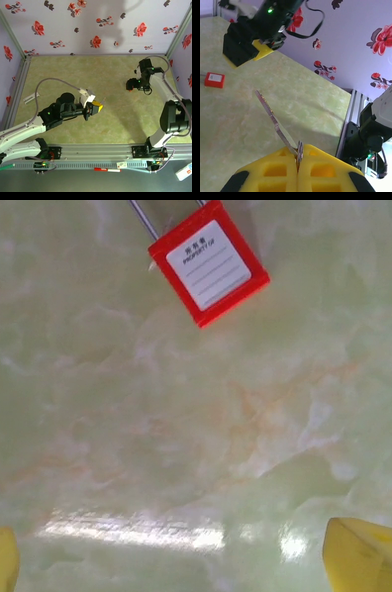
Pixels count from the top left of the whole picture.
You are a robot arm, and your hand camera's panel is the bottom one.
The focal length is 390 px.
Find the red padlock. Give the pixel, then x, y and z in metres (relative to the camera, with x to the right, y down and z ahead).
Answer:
(209, 259), at (0.006, -0.061, 0.173)

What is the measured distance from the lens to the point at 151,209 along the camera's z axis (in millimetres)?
190

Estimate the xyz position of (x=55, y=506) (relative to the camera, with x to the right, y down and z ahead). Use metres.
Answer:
(-0.084, 0.066, 0.225)

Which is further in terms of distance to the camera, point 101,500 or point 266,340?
point 101,500

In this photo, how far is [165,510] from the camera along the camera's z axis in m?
0.22

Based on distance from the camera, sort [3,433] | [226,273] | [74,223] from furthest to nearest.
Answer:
1. [3,433]
2. [74,223]
3. [226,273]

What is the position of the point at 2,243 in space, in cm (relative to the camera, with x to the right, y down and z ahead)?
(-10.5, -8.4, 20.0)

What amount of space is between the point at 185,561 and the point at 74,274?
17.3cm

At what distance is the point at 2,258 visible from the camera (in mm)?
201

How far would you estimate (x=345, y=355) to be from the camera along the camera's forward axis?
0.20 meters

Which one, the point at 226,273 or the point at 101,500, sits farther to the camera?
the point at 101,500

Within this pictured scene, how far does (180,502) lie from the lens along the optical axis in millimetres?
218

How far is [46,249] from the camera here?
0.20 metres

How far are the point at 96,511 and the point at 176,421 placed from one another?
7.4 centimetres

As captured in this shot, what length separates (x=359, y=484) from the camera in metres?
0.21

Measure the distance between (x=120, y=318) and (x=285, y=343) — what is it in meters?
0.09

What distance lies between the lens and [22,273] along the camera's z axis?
202 mm

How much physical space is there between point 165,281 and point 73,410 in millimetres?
87
